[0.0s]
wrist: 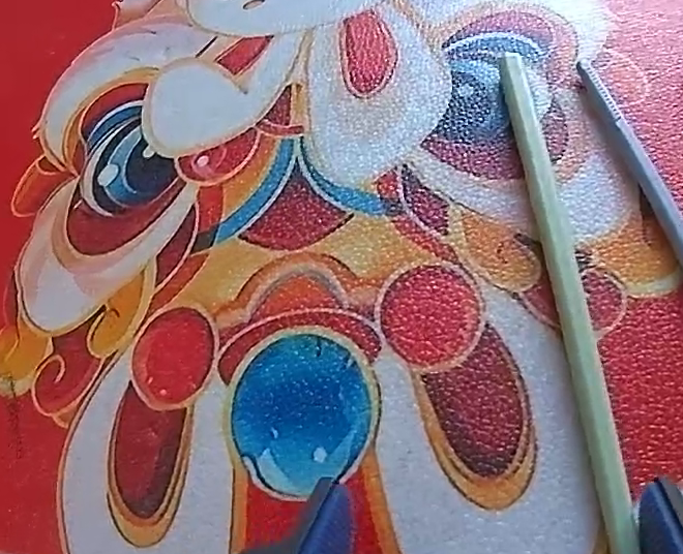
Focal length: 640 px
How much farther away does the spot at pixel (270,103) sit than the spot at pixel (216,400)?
2.1 in farther.

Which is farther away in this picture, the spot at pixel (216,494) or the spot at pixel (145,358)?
That would be the spot at pixel (145,358).

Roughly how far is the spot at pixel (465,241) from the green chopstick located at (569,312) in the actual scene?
1.3 in

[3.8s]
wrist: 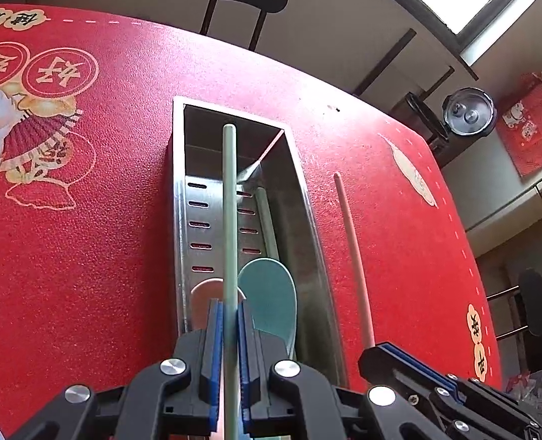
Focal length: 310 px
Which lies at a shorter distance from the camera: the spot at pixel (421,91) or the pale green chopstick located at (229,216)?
The pale green chopstick located at (229,216) is nearer.

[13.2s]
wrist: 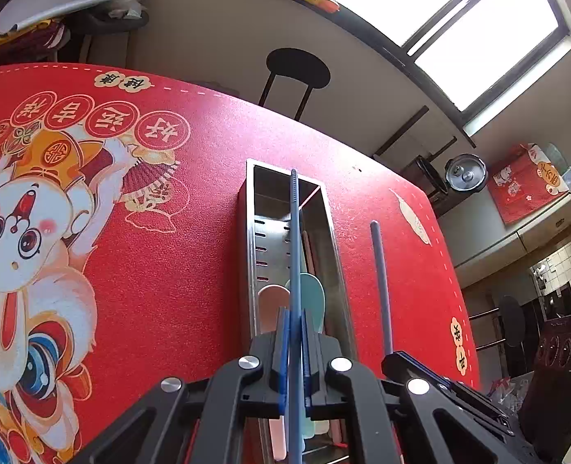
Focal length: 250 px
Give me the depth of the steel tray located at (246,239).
The depth is 7.8 in.

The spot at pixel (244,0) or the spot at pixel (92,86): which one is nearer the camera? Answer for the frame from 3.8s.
Looks like the spot at pixel (92,86).

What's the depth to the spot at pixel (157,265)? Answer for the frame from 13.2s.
Its depth is about 7.5 in.

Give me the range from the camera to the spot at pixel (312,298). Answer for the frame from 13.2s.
Its depth is about 8.5 in.

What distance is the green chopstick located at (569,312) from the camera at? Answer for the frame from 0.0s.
Looks like 5.3 in.

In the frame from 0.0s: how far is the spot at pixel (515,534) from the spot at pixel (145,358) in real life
Just about 4.0 in.

